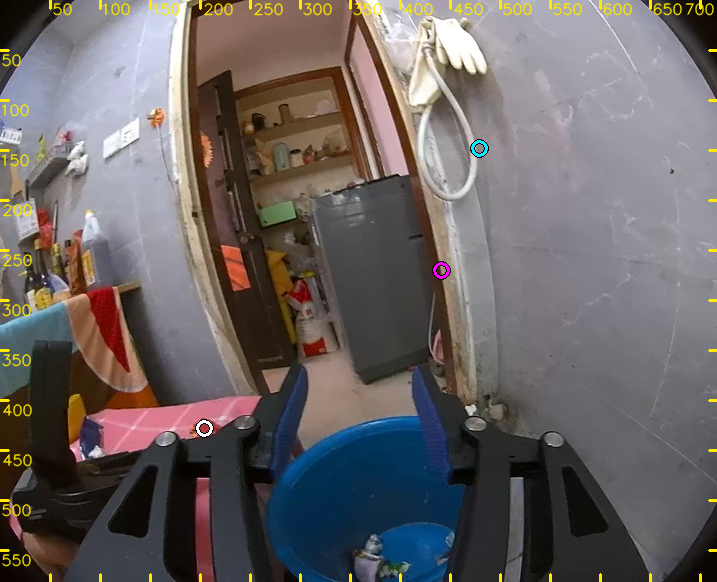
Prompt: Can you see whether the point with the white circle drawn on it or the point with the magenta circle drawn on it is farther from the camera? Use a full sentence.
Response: Comparing the point with the white circle drawn on it with the point with the magenta circle drawn on it, the object at greater depth is the point with the magenta circle drawn on it.

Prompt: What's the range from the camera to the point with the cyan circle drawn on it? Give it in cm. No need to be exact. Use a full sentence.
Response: From the viewpoint of this photo, the point with the cyan circle drawn on it is 63 centimeters away.

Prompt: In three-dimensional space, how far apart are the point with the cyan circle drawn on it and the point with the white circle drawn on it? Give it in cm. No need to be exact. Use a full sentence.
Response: The Euclidean distance from the point with the cyan circle drawn on it to the point with the white circle drawn on it measures 86 centimeters.

